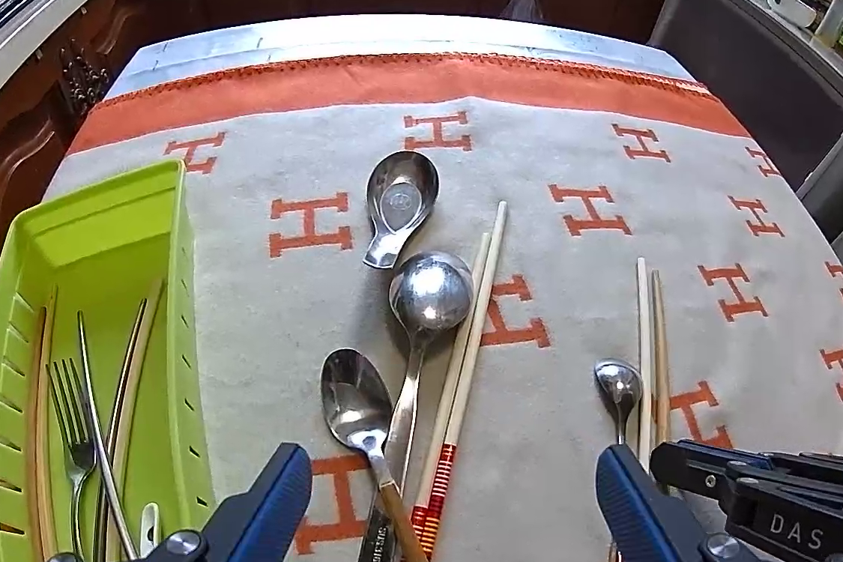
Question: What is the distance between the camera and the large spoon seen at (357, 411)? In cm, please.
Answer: Roughly 19 cm from the viewpoint.

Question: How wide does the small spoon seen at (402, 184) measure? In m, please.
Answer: I'd estimate 0.04 m.

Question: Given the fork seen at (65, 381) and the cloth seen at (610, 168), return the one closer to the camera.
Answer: It looks like the fork is nearer.

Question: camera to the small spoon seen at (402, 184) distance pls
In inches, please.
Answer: 10 in from the camera.

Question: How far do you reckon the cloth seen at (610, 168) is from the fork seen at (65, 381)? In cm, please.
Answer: Best guess: 37 cm.

